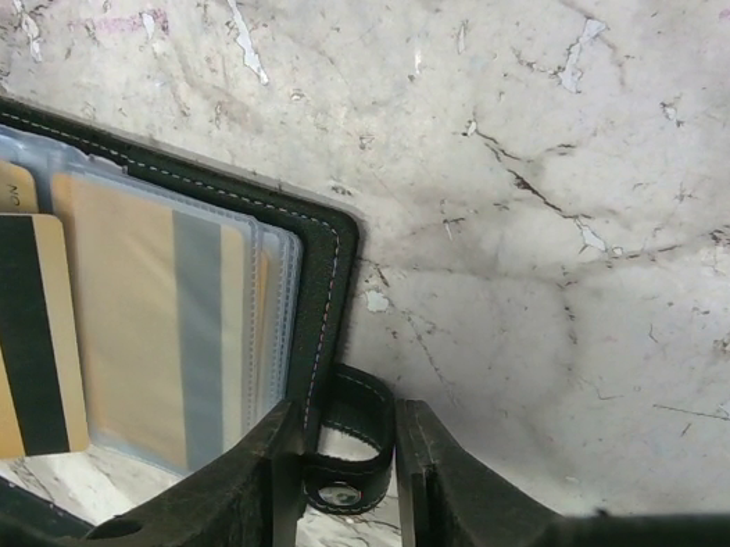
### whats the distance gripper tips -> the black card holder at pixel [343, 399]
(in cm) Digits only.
0.7

